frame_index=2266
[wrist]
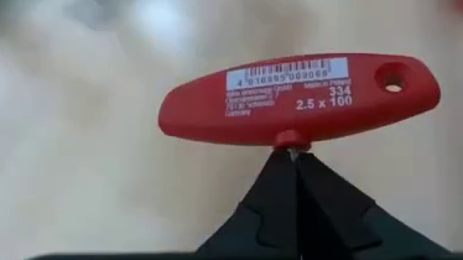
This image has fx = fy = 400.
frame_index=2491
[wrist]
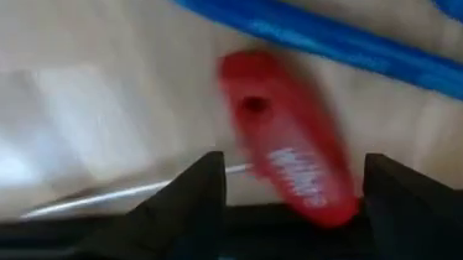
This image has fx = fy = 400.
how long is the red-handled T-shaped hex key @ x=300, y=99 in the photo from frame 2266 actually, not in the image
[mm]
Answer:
75 mm
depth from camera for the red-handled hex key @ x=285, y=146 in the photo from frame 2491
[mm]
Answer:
113 mm
